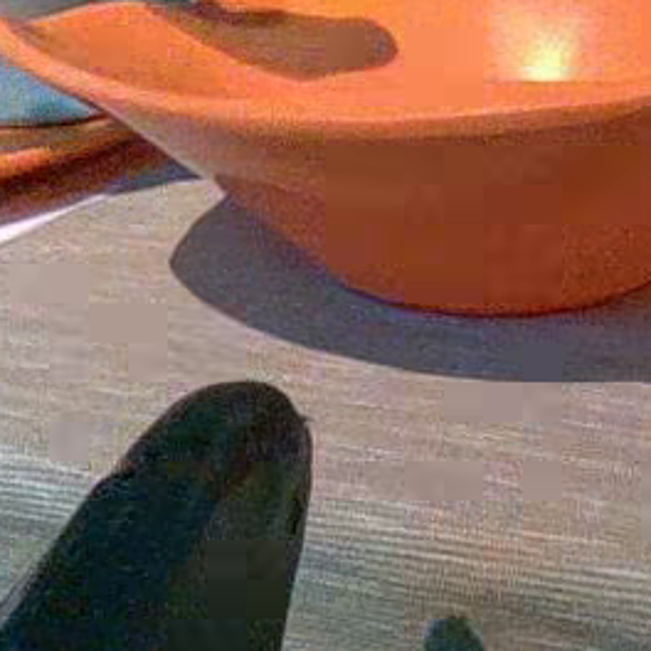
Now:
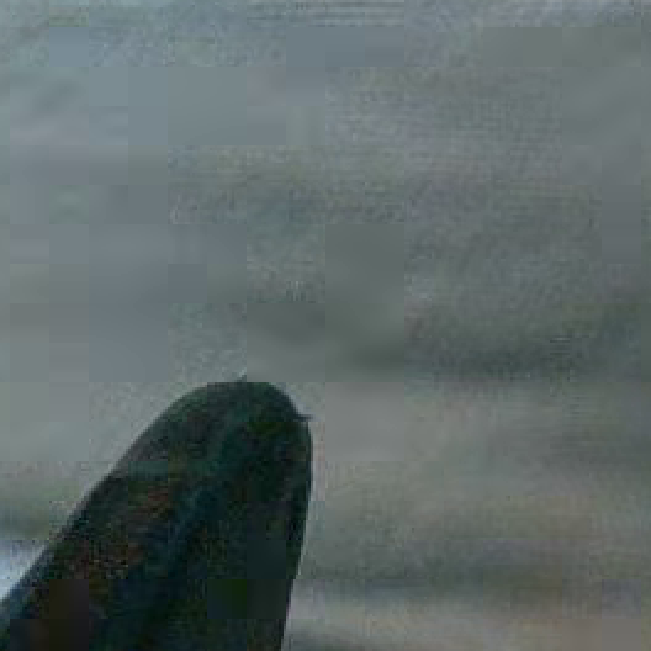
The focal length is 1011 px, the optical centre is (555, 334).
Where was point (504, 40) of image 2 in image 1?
[405, 618]
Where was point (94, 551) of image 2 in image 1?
on the gripper
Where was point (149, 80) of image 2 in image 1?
hidden
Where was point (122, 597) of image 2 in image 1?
on the gripper
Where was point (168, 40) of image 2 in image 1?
hidden
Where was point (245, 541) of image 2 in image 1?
on the gripper
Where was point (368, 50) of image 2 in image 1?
hidden
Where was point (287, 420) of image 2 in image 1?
on the gripper
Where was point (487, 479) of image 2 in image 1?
out of view
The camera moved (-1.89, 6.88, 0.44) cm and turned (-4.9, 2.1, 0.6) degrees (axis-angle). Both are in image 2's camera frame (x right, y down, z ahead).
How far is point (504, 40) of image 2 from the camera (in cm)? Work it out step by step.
In image 1: (405, 618)
Lens distortion: small
Without the rotation = (405, 618) rotated by (4.9, -2.1, -0.6) degrees = (373, 530)
Parallax in y = 530 − 40 = 490 px
Pixels from centre = 530 − 334 = 196 px
Depth = (focal length × move down − pixels from centre × move ahead) / parallax = (1011 × 6.88 − 196 × 0.44) / 490 = (6955.68 − 86.24) / 490 = 6869.44 / 490 = 14.0 cm
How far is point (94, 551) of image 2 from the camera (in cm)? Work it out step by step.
In image 1: it moves with the camera, so can't triangulate
Depth ≈ 6.9 cm
